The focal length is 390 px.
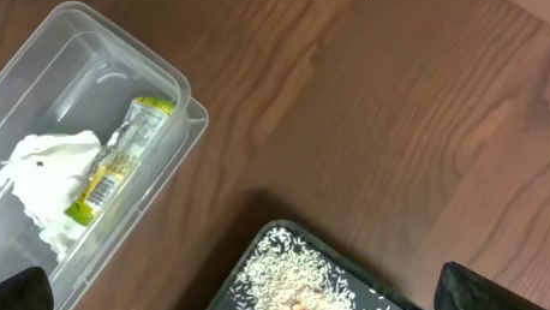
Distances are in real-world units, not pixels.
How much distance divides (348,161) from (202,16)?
215 mm

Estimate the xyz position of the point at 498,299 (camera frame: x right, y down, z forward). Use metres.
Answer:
(0.043, 0.028, 0.079)

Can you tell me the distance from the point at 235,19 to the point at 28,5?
0.745ft

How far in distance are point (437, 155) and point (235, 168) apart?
0.662 feet

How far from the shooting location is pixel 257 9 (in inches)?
16.27

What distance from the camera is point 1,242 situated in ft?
1.17

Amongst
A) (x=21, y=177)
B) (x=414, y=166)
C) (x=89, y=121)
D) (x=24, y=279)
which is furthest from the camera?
(x=414, y=166)

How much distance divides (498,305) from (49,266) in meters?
0.39

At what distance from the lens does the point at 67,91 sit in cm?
36.5

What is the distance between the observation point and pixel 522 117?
0.42 metres

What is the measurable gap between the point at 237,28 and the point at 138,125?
147 millimetres

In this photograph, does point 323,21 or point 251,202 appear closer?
point 251,202

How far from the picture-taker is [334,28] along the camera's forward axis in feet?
1.37

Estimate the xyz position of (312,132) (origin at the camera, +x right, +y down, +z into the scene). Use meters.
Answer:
(0.037, -0.022, 0.400)

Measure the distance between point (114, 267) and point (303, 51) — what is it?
289 millimetres

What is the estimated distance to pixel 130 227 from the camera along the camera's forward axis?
0.37m

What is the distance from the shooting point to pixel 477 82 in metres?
0.42

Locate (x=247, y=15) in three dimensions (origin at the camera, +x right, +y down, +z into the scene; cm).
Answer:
(-2.9, -14.8, 41.1)

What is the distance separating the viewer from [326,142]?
1.310ft

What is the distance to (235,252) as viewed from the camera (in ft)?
1.24

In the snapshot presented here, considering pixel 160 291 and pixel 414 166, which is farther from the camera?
pixel 414 166

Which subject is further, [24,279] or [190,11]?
[190,11]

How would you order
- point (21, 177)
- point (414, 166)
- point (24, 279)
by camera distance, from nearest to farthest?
point (24, 279) → point (21, 177) → point (414, 166)
